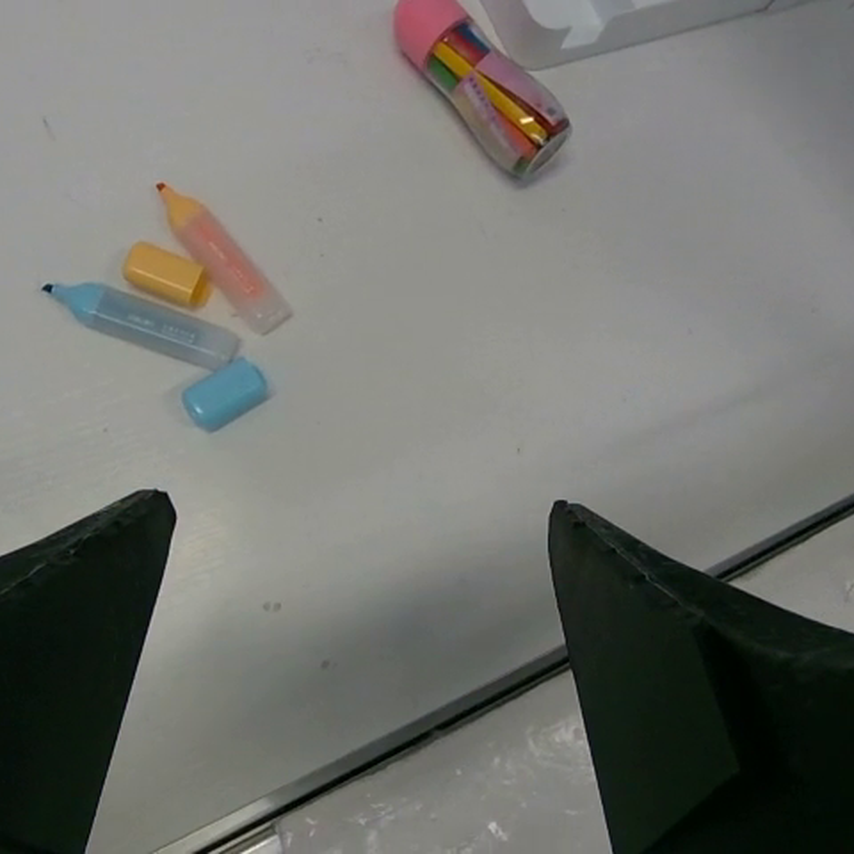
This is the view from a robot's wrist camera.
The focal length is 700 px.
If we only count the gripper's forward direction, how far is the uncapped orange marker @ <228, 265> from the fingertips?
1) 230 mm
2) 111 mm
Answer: 1
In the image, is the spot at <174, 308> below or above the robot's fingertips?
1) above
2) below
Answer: 1
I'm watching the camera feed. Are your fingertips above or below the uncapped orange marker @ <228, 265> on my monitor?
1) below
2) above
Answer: 1
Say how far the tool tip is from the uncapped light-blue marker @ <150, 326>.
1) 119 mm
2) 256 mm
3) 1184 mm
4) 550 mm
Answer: 2
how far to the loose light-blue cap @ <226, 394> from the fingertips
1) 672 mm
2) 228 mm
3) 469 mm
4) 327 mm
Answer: 2
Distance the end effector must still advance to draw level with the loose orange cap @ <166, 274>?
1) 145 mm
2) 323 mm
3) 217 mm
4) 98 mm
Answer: 3
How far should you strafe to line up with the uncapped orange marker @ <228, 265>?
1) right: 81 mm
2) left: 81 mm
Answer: 2
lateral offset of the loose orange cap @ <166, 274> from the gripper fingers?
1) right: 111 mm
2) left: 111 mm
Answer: 2
